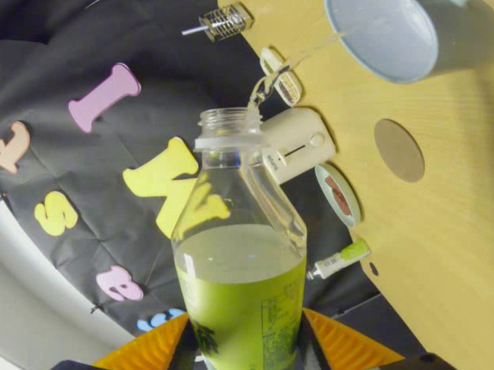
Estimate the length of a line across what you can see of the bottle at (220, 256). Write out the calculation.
Physical span ≈ 5.5 cm
Endpoints: (174, 256), (306, 256)
Span in the image = 306 - 174 = 132 px
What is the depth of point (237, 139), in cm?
9.8
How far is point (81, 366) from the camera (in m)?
0.061
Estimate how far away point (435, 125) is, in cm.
20.5
